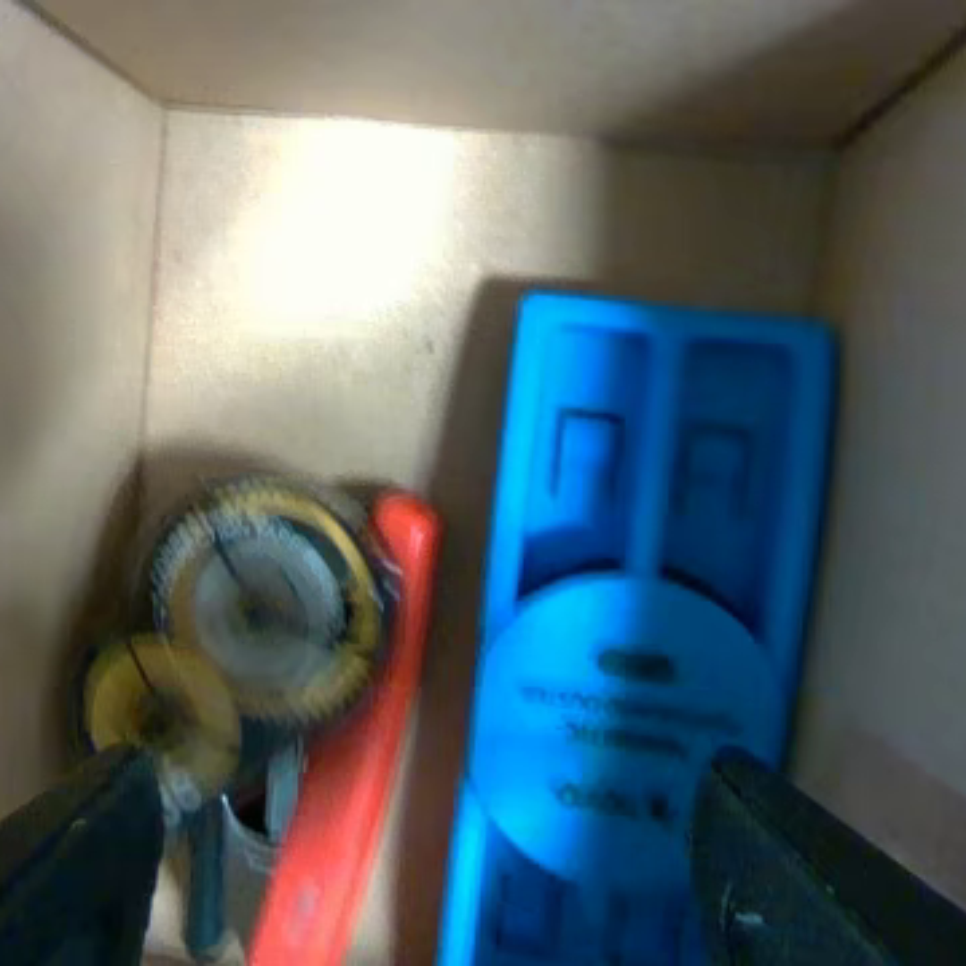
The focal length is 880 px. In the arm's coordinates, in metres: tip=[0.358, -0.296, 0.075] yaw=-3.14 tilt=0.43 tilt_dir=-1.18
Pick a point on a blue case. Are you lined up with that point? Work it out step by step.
Blue case: pixel (664, 441)
Going straight down, the gripper lands at: (464, 665)
Gap right in the image ≈ 0.032 m
Gap up in the image ≈ 0.038 m
Image right, in the arm's axes = (cos(yaw), sin(yaw)) = (cos(-3.14), sin(-3.14)) = (-1.000, -0.002)
Image up, in the arm's axes = (-sin(yaw), cos(yaw)) = (0.002, -1.000)
Move = gap right × image right + gap up × image up = 0.032 × (-1.000, -0.002) + 0.038 × (0.002, -1.000) = (-0.032, -0.038) m
New position = tip + move = (0.358, -0.296) + (-0.032, -0.038) = (0.326, -0.334) m
Distance to move = √((-0.032)² + (-0.038)²) = 0.050 m
Lined up (within 0.02 m)? 0.050 ≥ 0.02, so no
